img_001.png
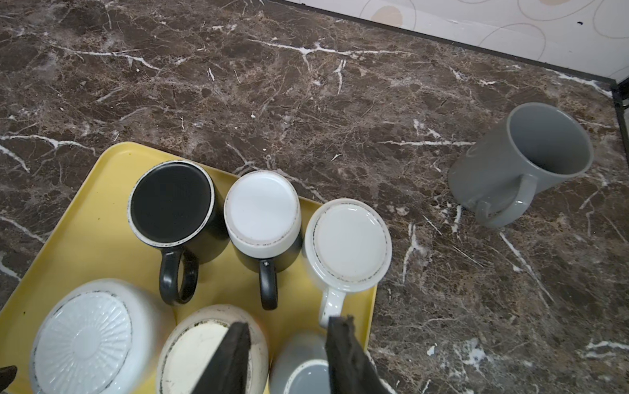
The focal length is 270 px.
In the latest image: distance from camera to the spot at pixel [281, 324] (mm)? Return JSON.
{"answer_mm": 304}
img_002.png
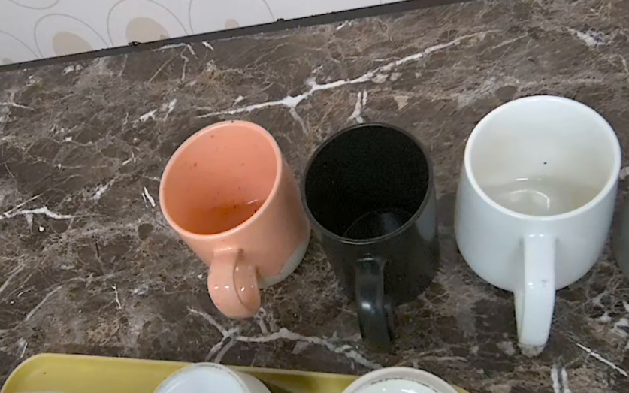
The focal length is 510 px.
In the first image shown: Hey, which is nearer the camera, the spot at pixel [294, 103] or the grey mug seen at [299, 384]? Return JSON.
{"answer": "grey mug seen at [299, 384]"}
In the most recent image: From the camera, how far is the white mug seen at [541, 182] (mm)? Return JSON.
{"answer_mm": 364}
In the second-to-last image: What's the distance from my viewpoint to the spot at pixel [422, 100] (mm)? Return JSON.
{"answer_mm": 434}
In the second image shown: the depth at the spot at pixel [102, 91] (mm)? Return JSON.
{"answer_mm": 577}
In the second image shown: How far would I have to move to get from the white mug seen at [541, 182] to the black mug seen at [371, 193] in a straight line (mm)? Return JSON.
{"answer_mm": 119}
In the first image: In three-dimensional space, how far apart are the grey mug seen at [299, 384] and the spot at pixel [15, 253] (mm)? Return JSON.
{"answer_mm": 364}
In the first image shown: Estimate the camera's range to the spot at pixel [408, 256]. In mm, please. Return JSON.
{"answer_mm": 349}
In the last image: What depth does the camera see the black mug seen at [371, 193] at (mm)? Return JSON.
{"answer_mm": 370}
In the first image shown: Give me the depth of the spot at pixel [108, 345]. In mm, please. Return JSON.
{"answer_mm": 205}
